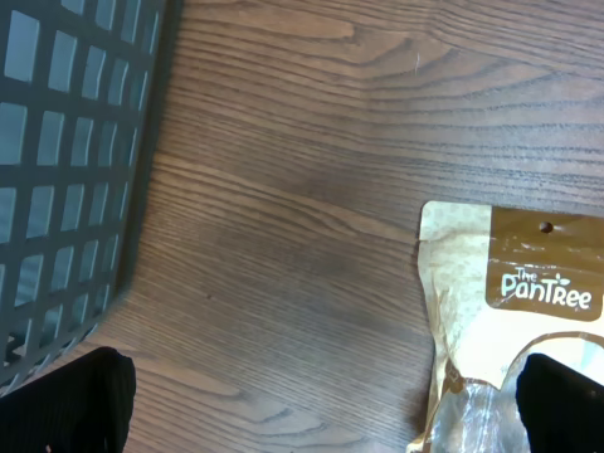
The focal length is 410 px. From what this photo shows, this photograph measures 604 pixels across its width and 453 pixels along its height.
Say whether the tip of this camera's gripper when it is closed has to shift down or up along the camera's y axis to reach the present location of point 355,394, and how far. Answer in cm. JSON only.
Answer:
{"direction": "down", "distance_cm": 9.2}

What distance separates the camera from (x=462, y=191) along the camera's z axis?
0.27m

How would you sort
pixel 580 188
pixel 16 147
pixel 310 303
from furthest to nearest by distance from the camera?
pixel 310 303 > pixel 580 188 > pixel 16 147

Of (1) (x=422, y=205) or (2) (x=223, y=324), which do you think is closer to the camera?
(1) (x=422, y=205)

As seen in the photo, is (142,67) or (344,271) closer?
(142,67)

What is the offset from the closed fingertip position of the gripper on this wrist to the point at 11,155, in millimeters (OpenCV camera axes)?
(-128, -65, 86)

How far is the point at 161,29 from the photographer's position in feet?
0.87

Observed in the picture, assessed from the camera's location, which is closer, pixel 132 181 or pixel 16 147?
pixel 16 147

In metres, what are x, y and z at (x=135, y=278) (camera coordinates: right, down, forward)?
(-0.135, 0.043, 0.339)

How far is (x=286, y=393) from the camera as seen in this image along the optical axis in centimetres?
31.7

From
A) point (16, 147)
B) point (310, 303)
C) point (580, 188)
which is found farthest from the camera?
point (310, 303)

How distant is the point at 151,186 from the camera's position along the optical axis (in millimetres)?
326

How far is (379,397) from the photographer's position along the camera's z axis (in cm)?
29.9

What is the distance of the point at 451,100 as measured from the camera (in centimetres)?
26.5

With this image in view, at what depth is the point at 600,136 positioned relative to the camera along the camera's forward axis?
0.25 metres

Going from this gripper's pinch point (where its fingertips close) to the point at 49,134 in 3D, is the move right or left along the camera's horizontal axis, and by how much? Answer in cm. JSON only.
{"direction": "left", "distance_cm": 12.3}

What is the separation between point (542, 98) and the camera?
252 millimetres

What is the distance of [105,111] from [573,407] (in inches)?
9.69

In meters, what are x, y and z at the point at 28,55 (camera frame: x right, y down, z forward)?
(-0.114, -0.071, 0.175)

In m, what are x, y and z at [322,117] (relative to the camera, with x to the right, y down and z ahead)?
(0.015, -0.076, 0.287)

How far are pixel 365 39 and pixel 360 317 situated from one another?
0.19 m

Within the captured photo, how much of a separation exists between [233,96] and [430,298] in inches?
7.88

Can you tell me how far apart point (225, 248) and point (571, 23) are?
0.909ft

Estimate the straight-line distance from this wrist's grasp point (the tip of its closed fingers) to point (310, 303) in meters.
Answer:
0.21

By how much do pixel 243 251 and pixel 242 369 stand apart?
0.312ft

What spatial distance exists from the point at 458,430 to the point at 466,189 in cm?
15.4

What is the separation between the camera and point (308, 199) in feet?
0.97
